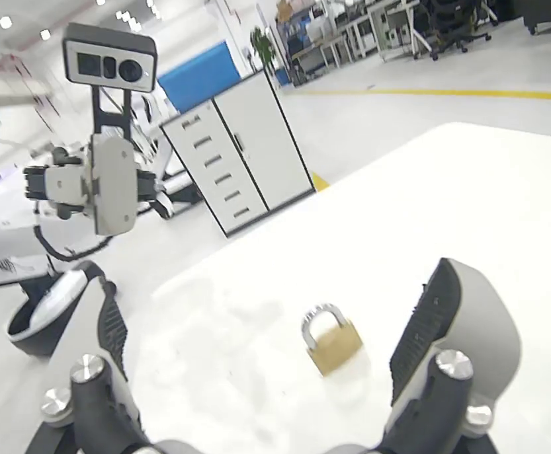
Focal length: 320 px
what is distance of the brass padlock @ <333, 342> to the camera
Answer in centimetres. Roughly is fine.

25 centimetres

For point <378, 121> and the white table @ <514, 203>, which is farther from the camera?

point <378, 121>

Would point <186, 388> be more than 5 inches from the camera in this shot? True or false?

true

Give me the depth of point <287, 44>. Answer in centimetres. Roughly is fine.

574 centimetres

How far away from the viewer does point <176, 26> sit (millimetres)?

5639 millimetres

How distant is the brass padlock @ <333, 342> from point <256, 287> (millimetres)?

177 millimetres

